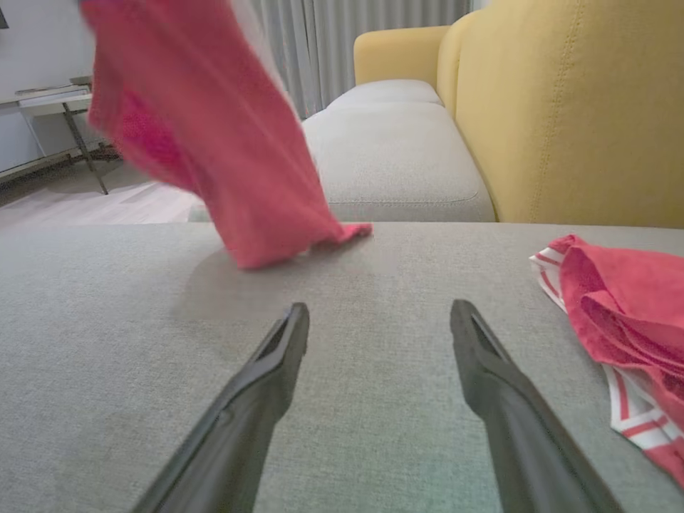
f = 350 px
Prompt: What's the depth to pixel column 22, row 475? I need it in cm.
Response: Looking through the camera, pixel column 22, row 475 is about 17.4 centimeters away.

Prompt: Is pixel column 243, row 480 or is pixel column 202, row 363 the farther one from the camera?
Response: Of the two, pixel column 243, row 480 and pixel column 202, row 363, the farther is pixel column 202, row 363.

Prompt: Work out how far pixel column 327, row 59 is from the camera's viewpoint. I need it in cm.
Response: The photo places pixel column 327, row 59 at a depth of 344.3 centimeters.

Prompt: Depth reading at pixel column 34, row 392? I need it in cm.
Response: From the lens, pixel column 34, row 392 is about 22.1 centimeters away.

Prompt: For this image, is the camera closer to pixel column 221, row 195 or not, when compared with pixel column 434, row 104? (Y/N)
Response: Y.

